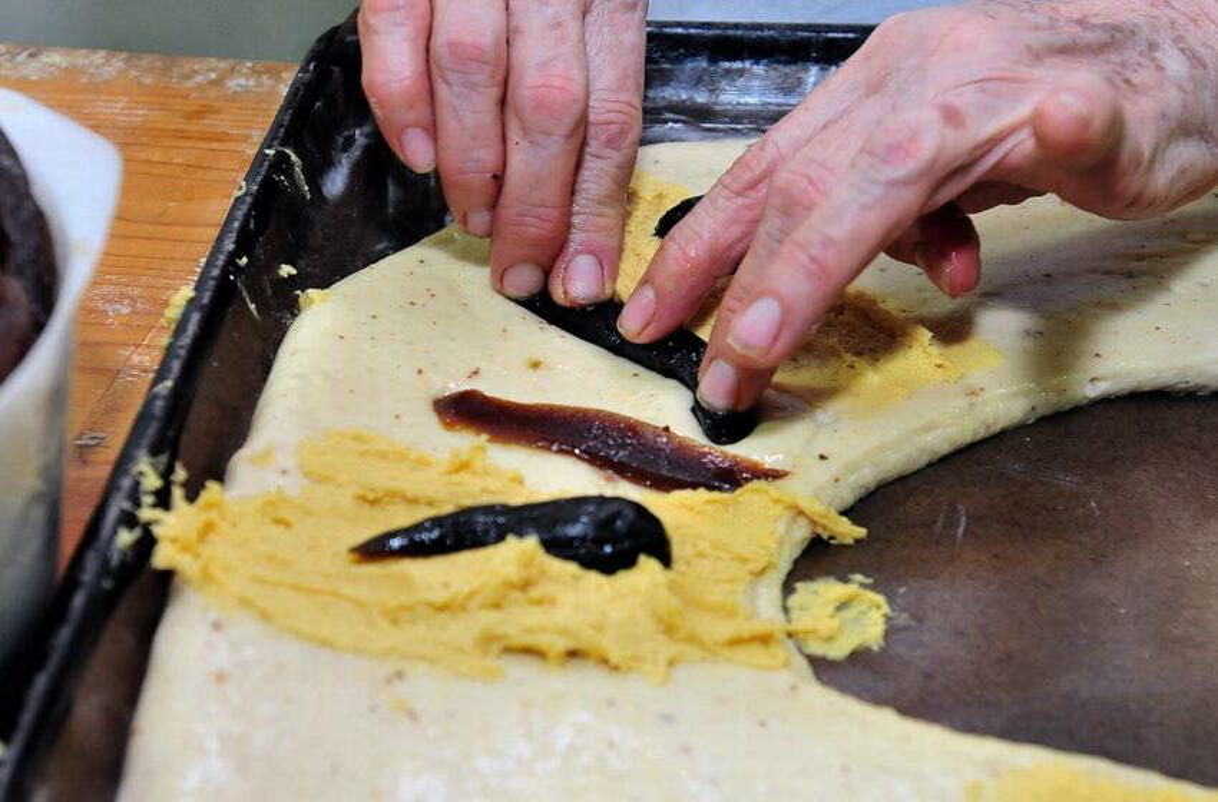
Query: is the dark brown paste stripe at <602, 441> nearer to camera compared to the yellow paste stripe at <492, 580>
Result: No.
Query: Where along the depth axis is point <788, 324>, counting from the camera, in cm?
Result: 38.8 centimeters.
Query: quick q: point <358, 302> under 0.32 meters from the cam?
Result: No.
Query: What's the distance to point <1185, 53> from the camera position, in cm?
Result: 42.4 centimeters.
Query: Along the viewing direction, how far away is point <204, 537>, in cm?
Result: 37.4 centimeters.
